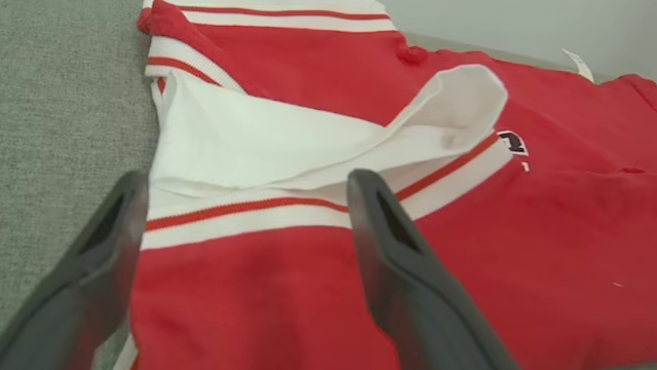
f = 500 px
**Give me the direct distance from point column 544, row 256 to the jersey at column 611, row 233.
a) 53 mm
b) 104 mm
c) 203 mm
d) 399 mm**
a

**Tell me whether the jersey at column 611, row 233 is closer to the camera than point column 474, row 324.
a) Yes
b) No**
b

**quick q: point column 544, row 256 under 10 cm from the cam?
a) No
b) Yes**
a

